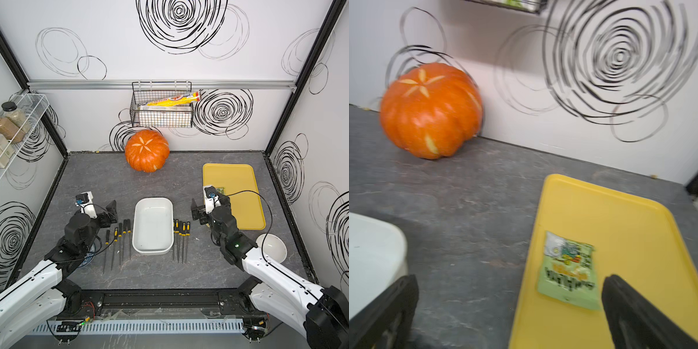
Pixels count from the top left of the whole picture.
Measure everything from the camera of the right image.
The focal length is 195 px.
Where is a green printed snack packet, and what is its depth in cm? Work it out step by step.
Pixel: (568, 268)
Endpoints: (542, 266), (596, 275)
Size in the image = √((596 - 542)² + (275 - 266)²) = 55 px
True size ≈ 8.5 cm
Distance = focal length · true size / size in the image = 195 · 8.5 / 55 = 30.1 cm
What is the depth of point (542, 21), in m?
0.43
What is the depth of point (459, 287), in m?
0.28
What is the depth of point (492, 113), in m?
0.57
